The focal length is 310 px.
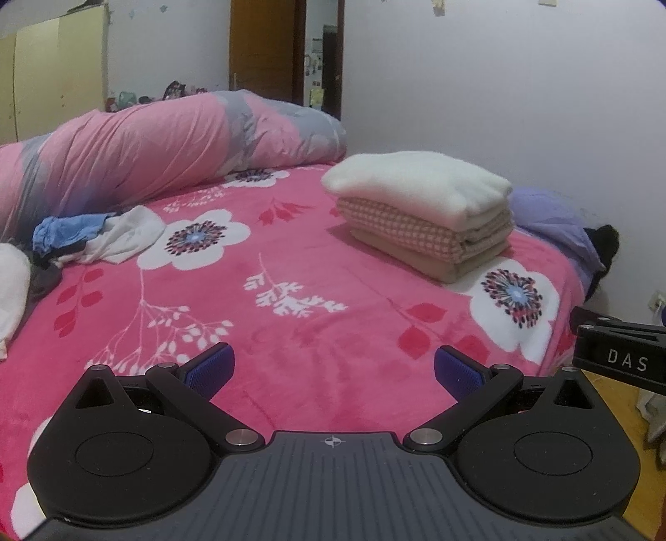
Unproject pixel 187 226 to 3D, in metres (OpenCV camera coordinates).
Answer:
(-0.324, -0.108, 0.637)

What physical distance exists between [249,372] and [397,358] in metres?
0.16

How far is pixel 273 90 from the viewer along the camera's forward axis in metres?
2.27

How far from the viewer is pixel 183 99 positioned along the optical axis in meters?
0.72

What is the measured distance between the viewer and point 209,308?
40.9 cm

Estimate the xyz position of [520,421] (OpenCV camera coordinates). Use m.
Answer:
(0.046, 0.036, 0.061)

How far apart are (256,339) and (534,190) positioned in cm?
87.7

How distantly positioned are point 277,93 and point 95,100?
150.7 centimetres

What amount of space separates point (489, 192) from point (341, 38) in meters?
2.01

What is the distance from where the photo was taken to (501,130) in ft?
3.77

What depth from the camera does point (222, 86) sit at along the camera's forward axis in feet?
6.89

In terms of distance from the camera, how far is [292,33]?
84.54 inches

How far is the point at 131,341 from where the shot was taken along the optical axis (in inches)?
13.56

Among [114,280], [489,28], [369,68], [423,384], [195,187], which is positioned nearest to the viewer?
[423,384]

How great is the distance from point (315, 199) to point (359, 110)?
1431 millimetres

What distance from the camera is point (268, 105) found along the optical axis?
1.02 m

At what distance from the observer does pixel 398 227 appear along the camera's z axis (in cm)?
48.1

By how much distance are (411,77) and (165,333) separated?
1716 millimetres

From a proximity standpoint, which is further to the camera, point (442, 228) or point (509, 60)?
point (509, 60)

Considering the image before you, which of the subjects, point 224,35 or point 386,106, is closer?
point 386,106

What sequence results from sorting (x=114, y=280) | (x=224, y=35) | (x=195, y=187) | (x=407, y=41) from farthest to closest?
1. (x=224, y=35)
2. (x=407, y=41)
3. (x=195, y=187)
4. (x=114, y=280)

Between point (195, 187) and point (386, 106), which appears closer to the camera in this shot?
point (195, 187)

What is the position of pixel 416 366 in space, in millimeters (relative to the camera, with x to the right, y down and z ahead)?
(88, 97, 317)
